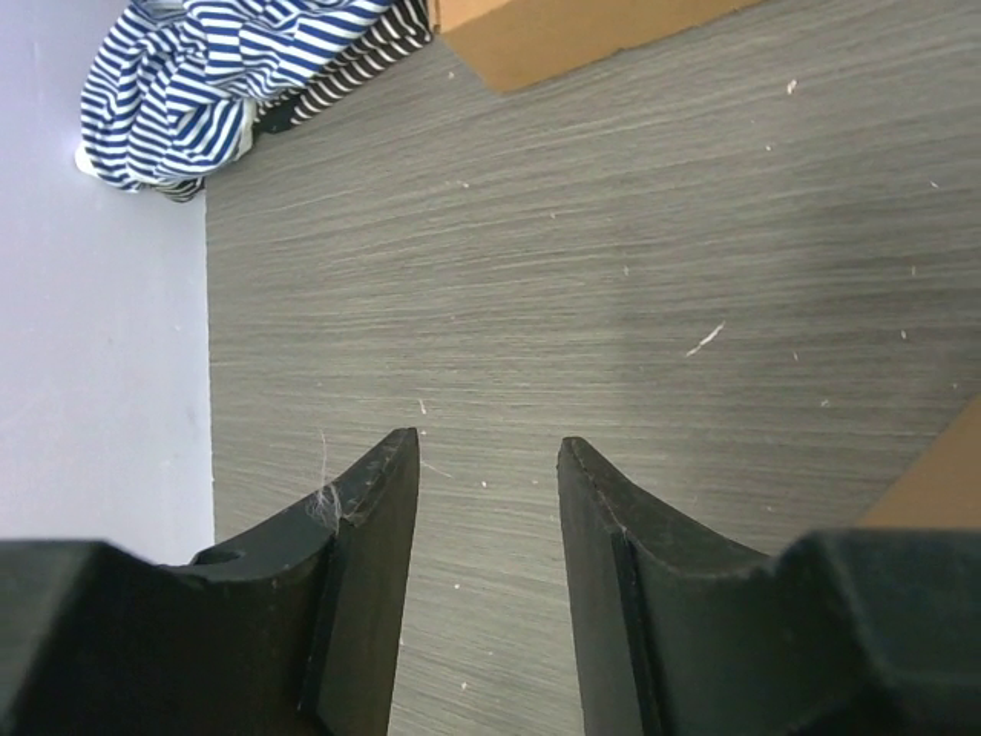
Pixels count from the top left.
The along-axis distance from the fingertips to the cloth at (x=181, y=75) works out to 13.5 in.
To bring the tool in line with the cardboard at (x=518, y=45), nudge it right.
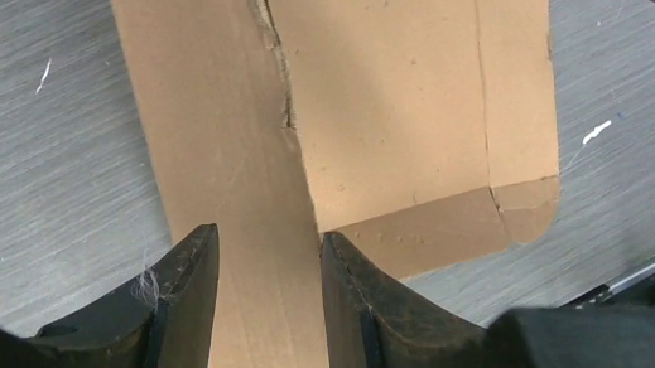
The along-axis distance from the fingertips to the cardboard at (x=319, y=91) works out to 7.5 in.
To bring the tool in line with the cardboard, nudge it right.
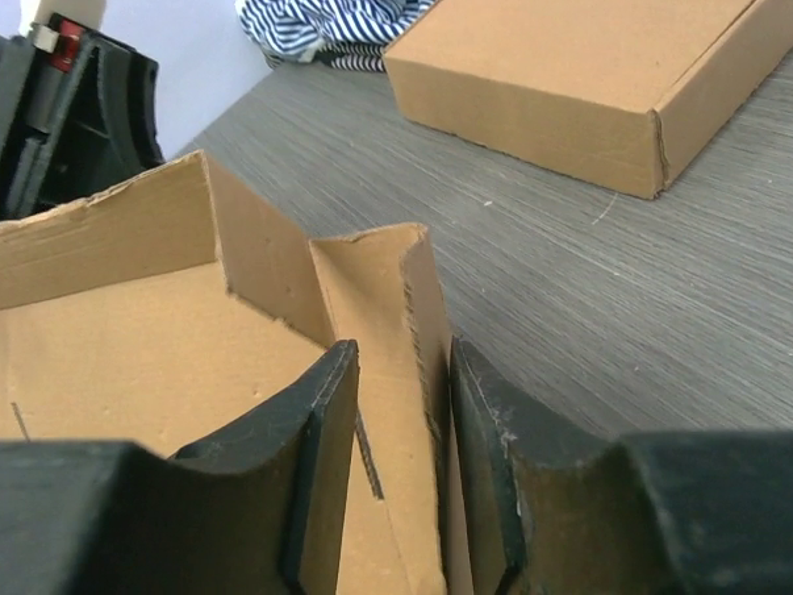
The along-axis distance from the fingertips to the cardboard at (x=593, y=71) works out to 8.4 in.
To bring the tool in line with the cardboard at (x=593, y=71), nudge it right.
